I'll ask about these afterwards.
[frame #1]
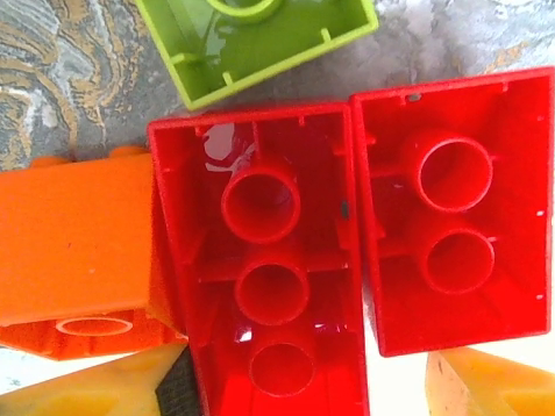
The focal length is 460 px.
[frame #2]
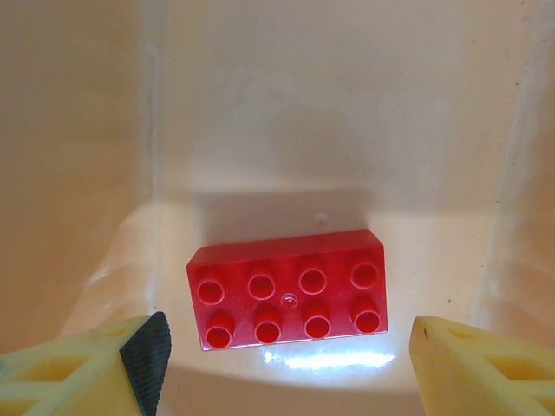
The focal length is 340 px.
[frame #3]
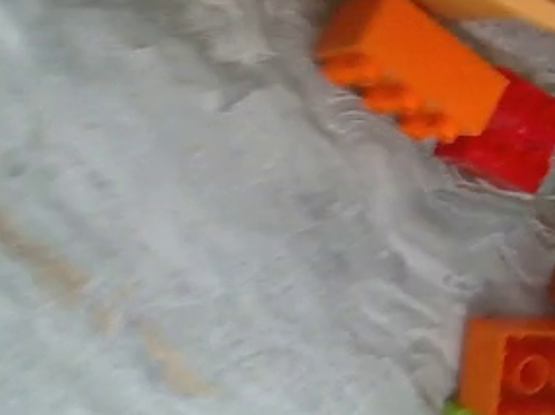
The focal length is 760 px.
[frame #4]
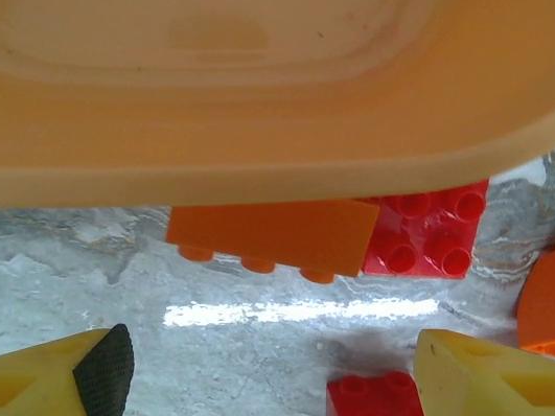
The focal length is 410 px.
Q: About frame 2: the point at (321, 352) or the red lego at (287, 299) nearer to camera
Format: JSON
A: {"value": "red lego at (287, 299)"}
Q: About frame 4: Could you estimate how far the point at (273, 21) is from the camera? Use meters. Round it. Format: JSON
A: {"value_m": 0.11}
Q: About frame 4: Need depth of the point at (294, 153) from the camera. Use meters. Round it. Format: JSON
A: {"value_m": 0.06}
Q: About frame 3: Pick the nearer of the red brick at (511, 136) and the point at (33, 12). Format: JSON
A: {"value": "point at (33, 12)"}
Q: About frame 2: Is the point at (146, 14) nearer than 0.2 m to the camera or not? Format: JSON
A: {"value": true}
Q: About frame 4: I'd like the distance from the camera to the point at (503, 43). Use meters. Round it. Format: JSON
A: {"value_m": 0.08}
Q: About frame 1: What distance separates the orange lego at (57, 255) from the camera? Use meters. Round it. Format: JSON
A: {"value_m": 0.08}
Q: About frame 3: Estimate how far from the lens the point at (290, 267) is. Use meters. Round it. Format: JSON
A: {"value_m": 0.24}
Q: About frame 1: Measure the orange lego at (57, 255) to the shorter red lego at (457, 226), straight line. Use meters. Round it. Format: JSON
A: {"value_m": 0.07}
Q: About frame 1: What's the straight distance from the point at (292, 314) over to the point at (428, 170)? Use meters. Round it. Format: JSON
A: {"value_m": 0.04}
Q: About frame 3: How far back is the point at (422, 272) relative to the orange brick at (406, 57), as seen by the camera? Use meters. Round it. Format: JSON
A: {"value_m": 0.05}
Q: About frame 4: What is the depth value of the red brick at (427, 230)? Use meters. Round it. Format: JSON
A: {"value_m": 0.11}
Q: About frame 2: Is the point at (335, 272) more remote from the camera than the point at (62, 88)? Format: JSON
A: {"value": true}
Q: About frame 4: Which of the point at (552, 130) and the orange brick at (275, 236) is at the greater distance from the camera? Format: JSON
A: {"value": "orange brick at (275, 236)"}
